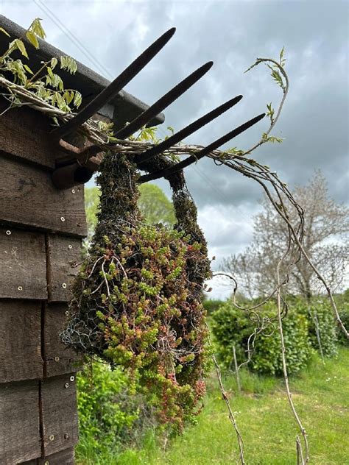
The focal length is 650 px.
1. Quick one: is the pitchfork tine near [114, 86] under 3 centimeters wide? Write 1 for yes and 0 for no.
1
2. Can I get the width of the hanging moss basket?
24 centimeters.
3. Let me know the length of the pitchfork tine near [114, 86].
26 centimeters.
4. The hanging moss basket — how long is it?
47 centimeters.
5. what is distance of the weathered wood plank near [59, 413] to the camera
127 centimeters.
